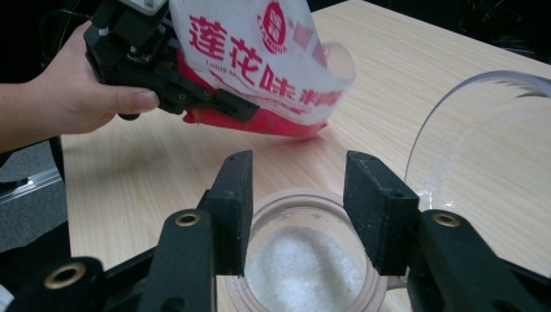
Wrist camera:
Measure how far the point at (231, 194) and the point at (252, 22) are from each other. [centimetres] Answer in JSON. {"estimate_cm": 14.1}
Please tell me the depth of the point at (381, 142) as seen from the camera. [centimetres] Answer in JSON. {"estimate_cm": 31.0}
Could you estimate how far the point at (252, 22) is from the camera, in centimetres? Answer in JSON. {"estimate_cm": 18.0}
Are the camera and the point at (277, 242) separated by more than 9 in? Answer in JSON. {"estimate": false}
